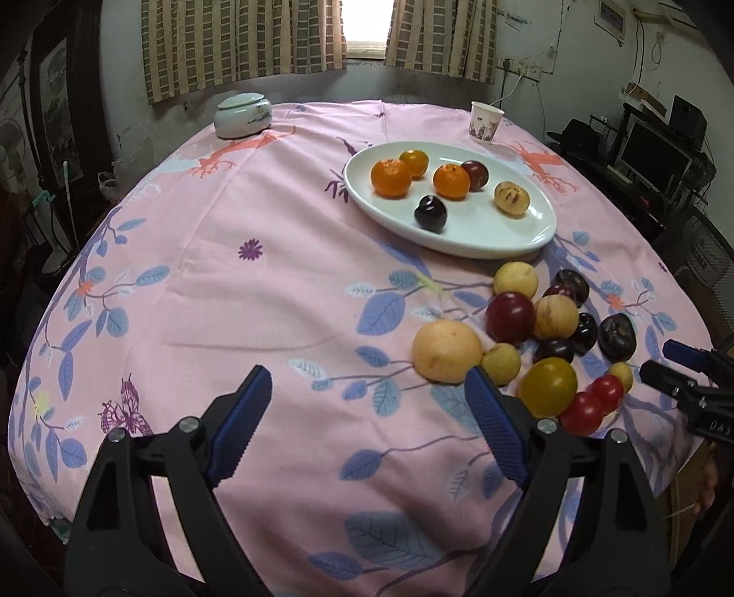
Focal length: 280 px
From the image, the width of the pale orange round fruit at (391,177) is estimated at 4.6 cm.
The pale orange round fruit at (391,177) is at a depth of 28.8 cm.
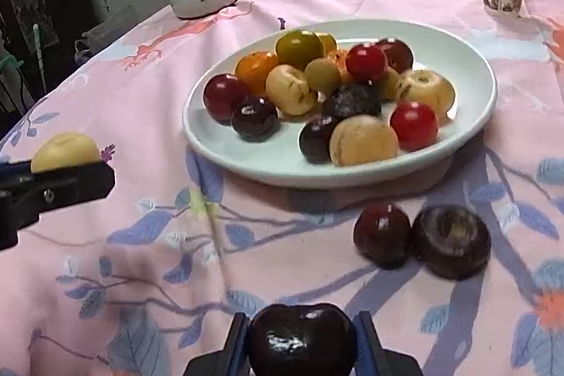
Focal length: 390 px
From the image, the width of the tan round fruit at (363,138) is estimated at 4.1 cm.
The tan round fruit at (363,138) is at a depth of 21.9 cm.
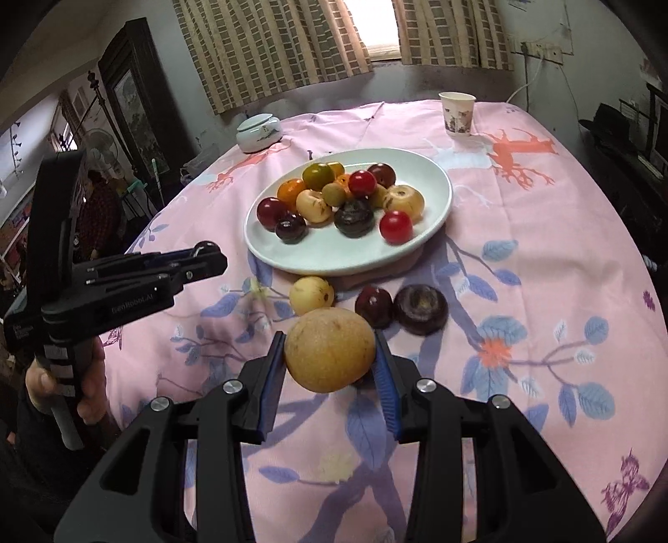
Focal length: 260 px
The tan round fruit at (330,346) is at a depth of 10.4 cm.
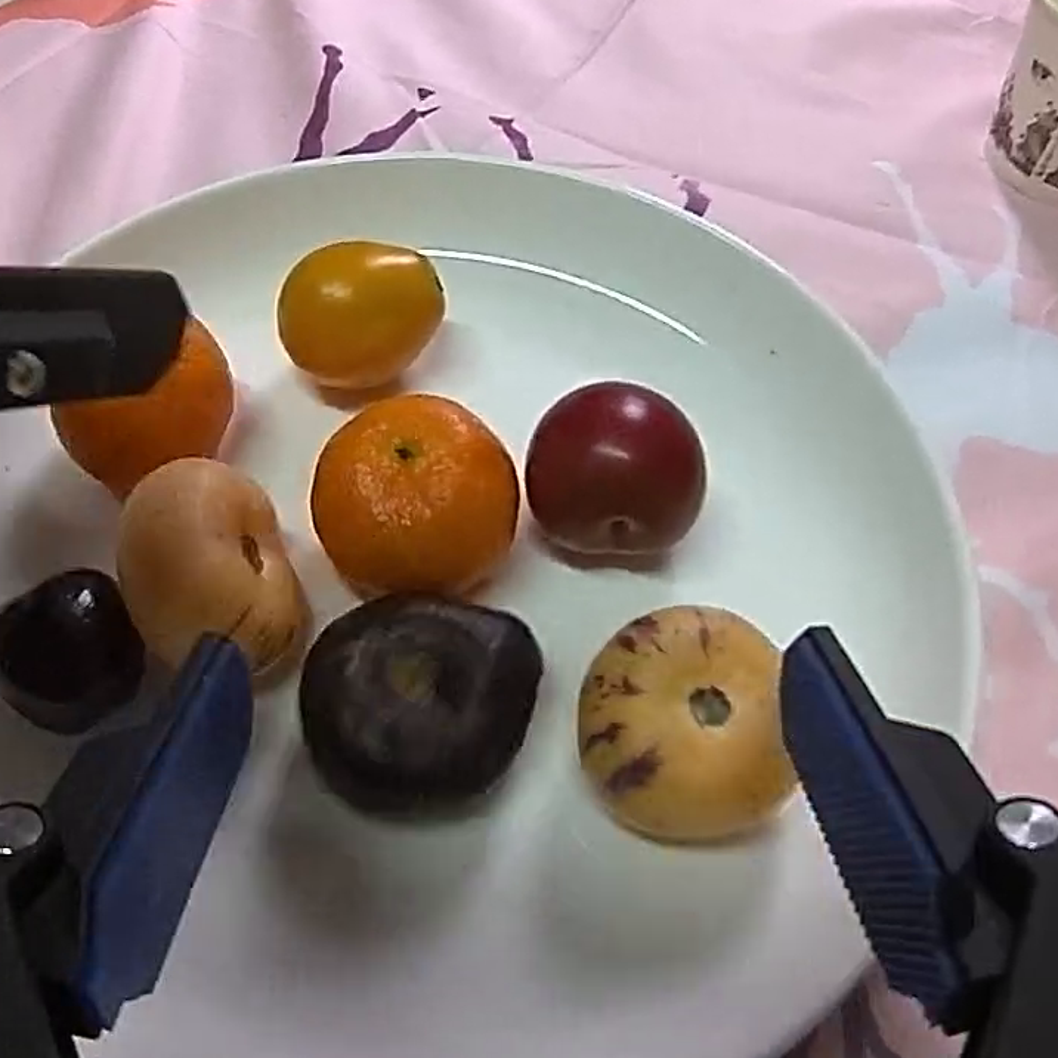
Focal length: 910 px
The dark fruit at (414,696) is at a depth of 16.3 cm.
